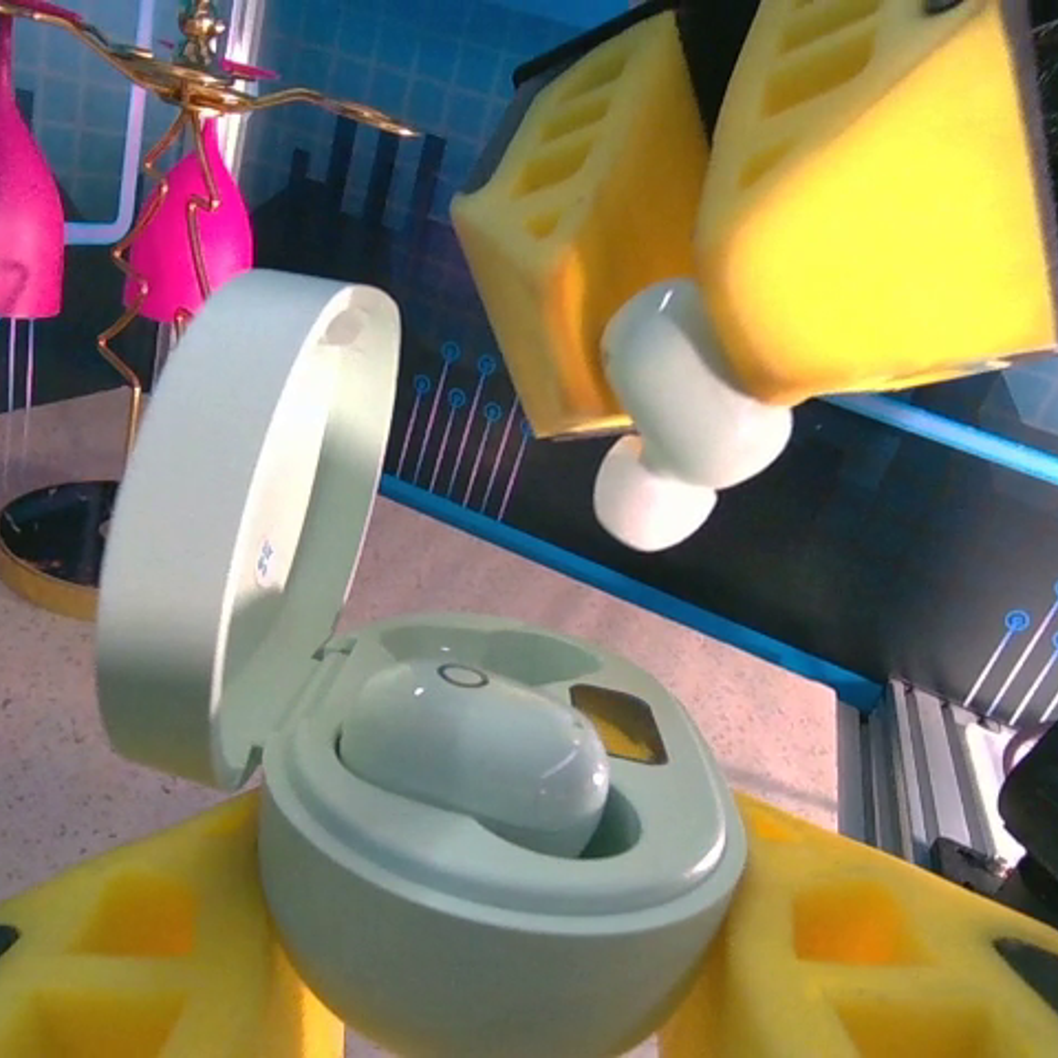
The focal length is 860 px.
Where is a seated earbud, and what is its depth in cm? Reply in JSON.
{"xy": [450, 737], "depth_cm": 6.2}
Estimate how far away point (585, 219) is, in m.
0.087
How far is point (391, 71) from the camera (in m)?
0.723
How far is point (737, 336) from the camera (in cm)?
7.4
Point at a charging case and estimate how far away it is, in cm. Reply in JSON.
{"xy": [459, 942], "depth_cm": 5.3}
